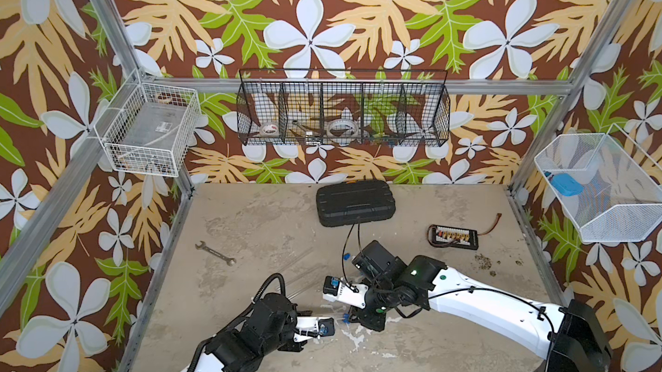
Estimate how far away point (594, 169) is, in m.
0.890
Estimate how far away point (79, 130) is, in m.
0.737
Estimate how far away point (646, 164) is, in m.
0.733
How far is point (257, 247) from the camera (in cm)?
107.0
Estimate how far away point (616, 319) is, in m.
0.817
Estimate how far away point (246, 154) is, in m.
1.170
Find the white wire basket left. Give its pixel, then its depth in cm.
(148, 126), 87.0 cm
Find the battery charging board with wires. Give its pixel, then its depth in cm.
(439, 235), 107.9 cm
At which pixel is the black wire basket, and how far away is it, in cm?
(300, 107), 101.8 cm
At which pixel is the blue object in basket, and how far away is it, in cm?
(567, 185), 87.2 cm
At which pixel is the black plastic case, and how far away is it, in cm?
(349, 202), 110.2 cm
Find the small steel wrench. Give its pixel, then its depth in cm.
(202, 245), 107.4 cm
